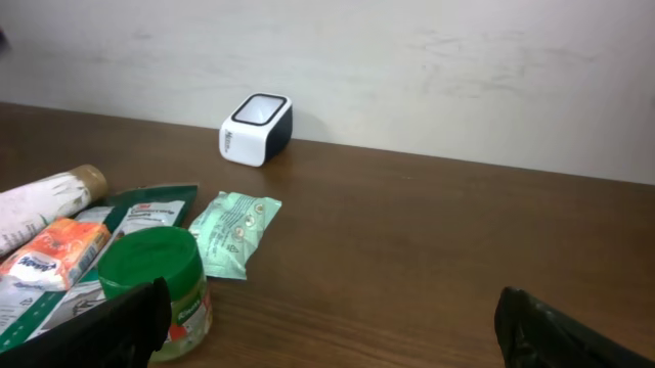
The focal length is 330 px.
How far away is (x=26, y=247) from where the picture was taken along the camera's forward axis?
301mm

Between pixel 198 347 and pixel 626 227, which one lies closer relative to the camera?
pixel 198 347

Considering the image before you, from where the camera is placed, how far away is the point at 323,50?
0.568 metres

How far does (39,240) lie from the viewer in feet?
1.014

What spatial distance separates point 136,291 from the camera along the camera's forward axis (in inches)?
3.35

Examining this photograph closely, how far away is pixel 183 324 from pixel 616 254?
1.544 feet

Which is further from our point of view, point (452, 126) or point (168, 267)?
point (452, 126)

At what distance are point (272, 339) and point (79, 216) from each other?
0.963ft

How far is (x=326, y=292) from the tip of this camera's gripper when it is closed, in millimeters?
237

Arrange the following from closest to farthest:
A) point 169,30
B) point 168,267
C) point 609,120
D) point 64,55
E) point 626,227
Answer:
1. point 168,267
2. point 626,227
3. point 609,120
4. point 169,30
5. point 64,55

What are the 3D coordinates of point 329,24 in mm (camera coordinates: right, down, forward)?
(7, -262, 546)

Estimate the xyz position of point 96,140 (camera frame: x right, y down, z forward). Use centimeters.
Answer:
(-43.0, -8.0, 62.2)

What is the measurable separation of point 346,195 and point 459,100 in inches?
10.19

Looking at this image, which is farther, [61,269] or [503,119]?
[503,119]

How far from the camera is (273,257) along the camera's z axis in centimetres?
36.2

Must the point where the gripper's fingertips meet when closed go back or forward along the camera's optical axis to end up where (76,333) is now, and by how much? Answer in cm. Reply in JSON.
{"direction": "back", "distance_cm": 3.0}

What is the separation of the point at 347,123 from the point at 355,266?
33.3cm

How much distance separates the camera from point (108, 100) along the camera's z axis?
2.390 ft

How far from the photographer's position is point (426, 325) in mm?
292

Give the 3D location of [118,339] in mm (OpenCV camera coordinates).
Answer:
(-48, 37, 77)

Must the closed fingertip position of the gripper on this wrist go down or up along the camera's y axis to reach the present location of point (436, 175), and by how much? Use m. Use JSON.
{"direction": "up", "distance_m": 0.047}

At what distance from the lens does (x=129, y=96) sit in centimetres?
71.0

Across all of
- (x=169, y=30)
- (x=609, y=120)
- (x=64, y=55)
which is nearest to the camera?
(x=609, y=120)

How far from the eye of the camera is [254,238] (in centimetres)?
35.7

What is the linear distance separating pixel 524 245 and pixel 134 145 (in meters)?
0.643

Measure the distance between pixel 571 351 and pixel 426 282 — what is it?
285 millimetres

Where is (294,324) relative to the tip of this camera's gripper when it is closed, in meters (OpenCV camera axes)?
(-0.026, 0.089, 0.194)
